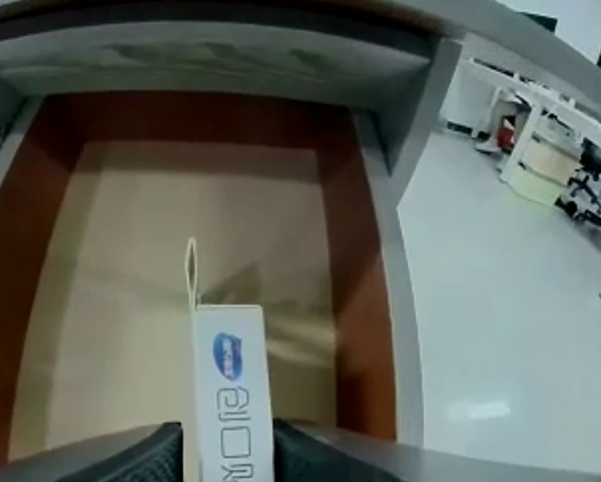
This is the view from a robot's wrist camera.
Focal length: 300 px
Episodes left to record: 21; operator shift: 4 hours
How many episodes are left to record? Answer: 21 episodes
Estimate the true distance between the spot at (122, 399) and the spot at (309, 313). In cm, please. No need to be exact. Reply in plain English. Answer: Looks like 11 centimeters.
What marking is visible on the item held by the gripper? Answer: It bears a blue oval logo with white lettering, along with larger outlined characters.
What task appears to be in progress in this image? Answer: The gripper appears to be placing an item into an open drawer or taking it out.
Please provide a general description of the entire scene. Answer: A dark gripper holds a slim white box with a small loop at its end over an open, otherwise empty drawer. The drawer has reddish-brown inner sides and a tan base. To the right is a pale, glossy floor, with white furniture and assorted items in the background.
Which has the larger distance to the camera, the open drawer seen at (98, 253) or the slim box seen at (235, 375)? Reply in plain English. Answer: The open drawer is further away.
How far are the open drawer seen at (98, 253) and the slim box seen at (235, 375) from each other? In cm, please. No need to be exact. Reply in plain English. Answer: Best guess: 12 centimeters.
